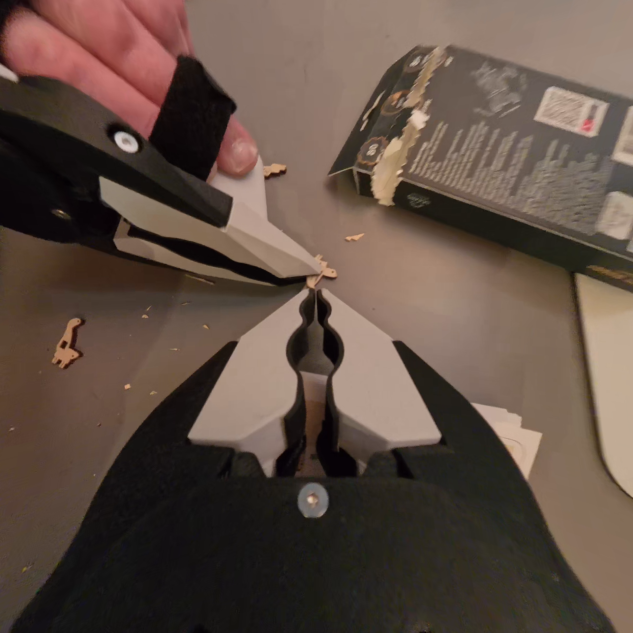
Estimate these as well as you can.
Of the two, the surface at (x=447, y=351) and the surface at (x=218, y=8), which one is farther back? Use a full sentence.

Of the surface at (x=447, y=351) and the surface at (x=218, y=8), the one sitting further away is the surface at (x=218, y=8).

How far apart, point to point, are the surface at (x=447, y=351) and the surface at (x=458, y=24)? Use a full sentence.

The actual distance between the surface at (x=447, y=351) and the surface at (x=458, y=24) is close to 0.239 metres.

Say how much deeper the surface at (x=201, y=277) sits than the surface at (x=226, y=267). Use a full sentence.

Taking the surface at (x=226, y=267) as the reference, the surface at (x=201, y=277) is farther away by 0.036 metres.

How much depth separates the surface at (x=187, y=157) from the surface at (x=458, y=24)? Use a full sentence.

The surface at (x=458, y=24) is more remote from the camera than the surface at (x=187, y=157) by 0.095 metres.

So how far away from us is the surface at (x=164, y=330) in this picture? Use a full sentence.

In this image, the depth of the surface at (x=164, y=330) is roughly 0.174 metres.

